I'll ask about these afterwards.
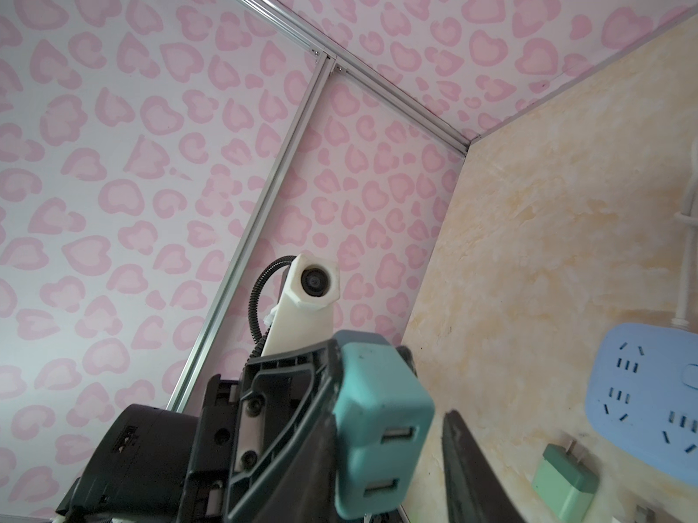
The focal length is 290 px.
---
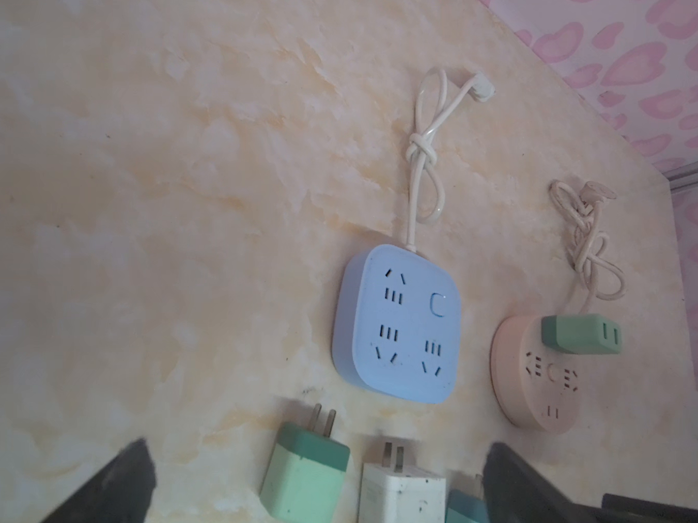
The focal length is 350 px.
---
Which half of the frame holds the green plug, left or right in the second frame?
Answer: right
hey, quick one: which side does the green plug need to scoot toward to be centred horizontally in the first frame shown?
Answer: left
